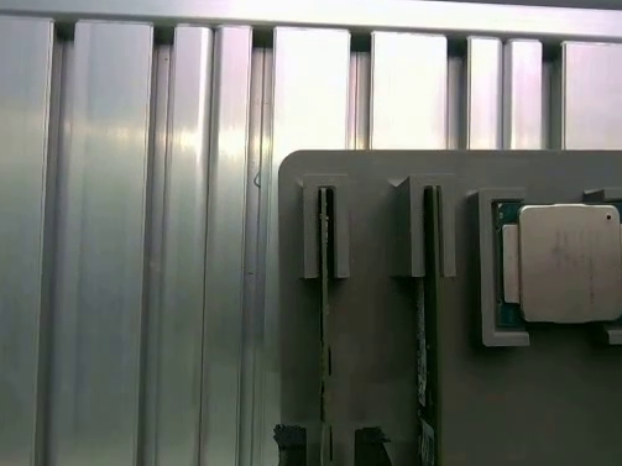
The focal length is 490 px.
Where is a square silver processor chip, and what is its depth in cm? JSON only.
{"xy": [570, 242], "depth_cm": 17.5}
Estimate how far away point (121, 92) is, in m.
0.194
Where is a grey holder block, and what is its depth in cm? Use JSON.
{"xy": [494, 335], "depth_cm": 17.6}
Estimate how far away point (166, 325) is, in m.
0.192
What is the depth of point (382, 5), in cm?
19.9
